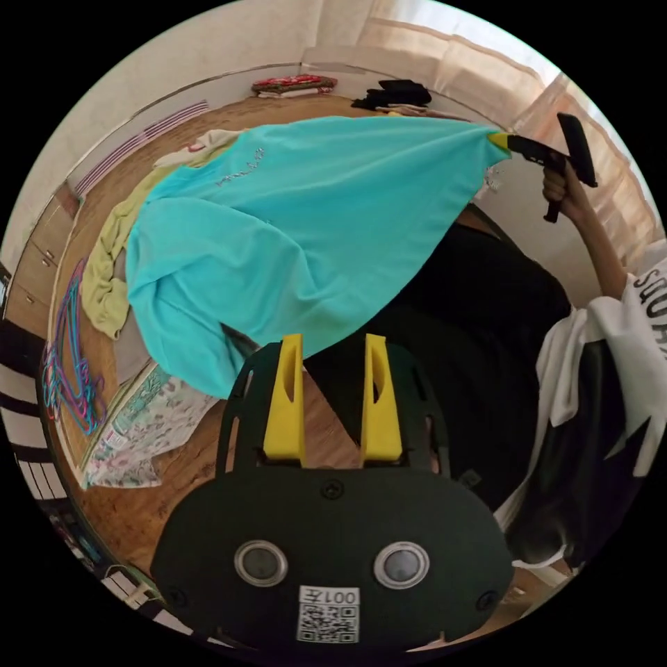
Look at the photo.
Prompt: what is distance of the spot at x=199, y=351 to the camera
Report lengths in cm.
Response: 23.6 centimeters

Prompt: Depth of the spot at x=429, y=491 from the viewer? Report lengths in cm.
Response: 4.3 centimeters

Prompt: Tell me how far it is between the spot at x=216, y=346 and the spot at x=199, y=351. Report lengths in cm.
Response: 2.6 centimeters

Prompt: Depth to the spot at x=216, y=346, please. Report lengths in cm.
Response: 24.9 centimeters

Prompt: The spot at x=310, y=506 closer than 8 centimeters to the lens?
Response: Yes

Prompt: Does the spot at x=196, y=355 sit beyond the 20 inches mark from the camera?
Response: No

